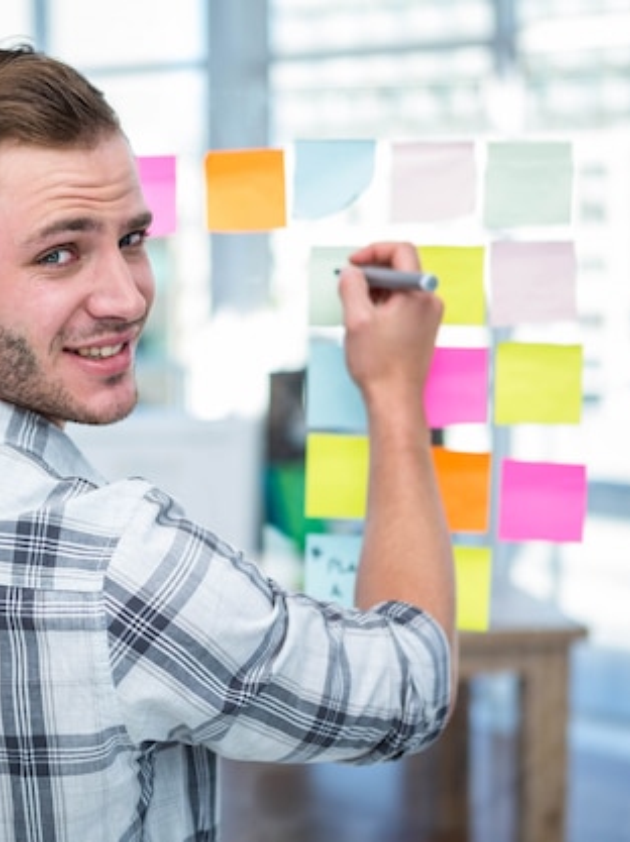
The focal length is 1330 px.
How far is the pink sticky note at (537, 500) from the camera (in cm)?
122.4
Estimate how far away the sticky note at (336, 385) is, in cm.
119.4
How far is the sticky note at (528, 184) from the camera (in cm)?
120.5
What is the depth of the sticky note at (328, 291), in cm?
117.6
